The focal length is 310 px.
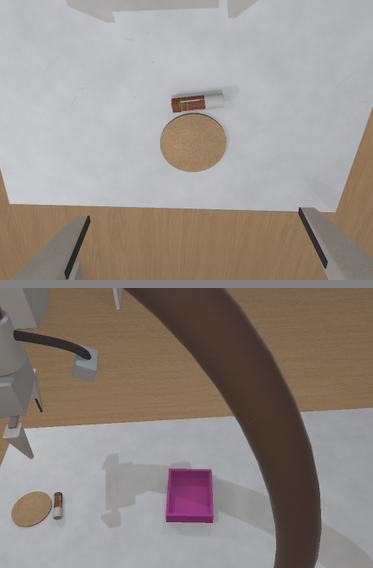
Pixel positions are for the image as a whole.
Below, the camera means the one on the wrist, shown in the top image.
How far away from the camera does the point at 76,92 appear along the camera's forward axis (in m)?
0.396

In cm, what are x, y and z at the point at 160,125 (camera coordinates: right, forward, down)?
(-3.5, 42.0, -1.9)

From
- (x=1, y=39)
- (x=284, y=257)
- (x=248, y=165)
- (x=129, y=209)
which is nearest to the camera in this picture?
(x=1, y=39)

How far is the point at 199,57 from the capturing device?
14.84 inches

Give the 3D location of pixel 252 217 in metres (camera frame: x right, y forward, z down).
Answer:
(0.353, 1.672, 0.415)

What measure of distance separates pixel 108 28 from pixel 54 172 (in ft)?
0.727

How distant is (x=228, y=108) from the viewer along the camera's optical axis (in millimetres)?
409

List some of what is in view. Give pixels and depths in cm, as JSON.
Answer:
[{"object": "battery", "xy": [197, 103], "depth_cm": 38.6}, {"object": "coaster", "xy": [193, 142], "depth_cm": 42.9}]

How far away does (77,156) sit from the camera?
442 millimetres

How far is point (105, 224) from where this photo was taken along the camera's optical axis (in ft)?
5.502

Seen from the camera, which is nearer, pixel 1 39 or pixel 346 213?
pixel 1 39

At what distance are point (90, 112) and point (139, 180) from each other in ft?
0.402

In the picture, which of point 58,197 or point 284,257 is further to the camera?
point 284,257

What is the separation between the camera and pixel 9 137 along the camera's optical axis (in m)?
0.425

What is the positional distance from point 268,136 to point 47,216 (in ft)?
4.999

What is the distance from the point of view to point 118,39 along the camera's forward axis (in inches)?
14.40

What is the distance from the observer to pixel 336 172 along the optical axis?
1.513 feet

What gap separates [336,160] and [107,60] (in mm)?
346
